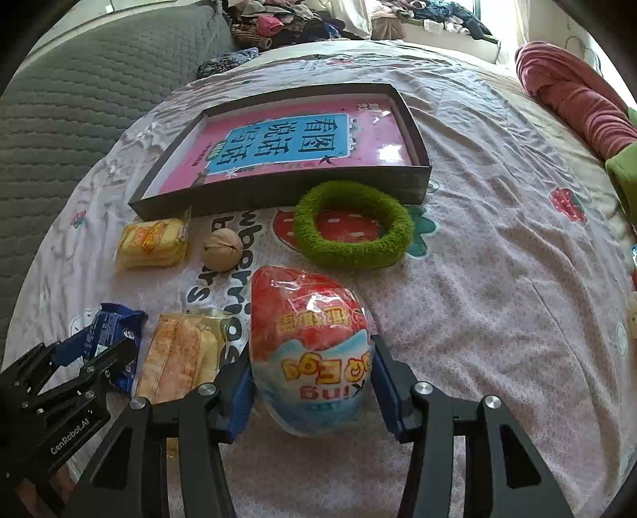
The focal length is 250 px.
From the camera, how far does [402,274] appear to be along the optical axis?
144 mm

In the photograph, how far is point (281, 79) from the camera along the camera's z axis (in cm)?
38.6

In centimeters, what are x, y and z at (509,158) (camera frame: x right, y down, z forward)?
(22.7, -14.1, 19.4)

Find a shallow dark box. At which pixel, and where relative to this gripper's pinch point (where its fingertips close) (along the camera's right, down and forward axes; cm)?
(279,191), offset (-3.1, -10.7, 5.9)

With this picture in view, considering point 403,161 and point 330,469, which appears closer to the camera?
point 330,469

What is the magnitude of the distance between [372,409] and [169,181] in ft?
1.055

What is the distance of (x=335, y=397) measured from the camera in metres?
0.082

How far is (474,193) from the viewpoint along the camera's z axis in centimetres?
17.2

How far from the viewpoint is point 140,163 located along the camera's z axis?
318 mm

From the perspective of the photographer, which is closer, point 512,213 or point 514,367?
point 514,367

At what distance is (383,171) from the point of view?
160mm

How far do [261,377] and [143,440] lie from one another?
0.052 meters

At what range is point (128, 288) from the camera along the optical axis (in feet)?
0.581

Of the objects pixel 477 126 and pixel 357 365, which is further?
pixel 477 126

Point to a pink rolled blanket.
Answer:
[577,103]

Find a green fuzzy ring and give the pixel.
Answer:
(352,234)

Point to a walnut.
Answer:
(221,249)

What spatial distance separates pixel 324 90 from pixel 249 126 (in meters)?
0.123

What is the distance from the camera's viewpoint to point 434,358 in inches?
4.44

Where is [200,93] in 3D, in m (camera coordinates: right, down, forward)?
(-0.322, -0.513, 0.475)

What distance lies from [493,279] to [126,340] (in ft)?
0.846
